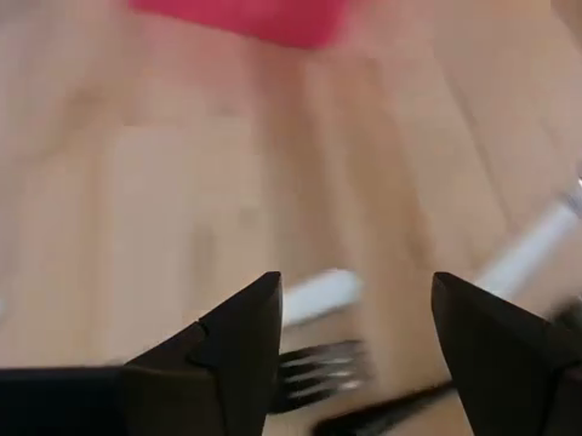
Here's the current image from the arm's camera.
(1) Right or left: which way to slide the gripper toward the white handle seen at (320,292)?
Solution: Should be left.
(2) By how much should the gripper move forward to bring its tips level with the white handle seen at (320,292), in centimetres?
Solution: Estimated 7.1 cm.
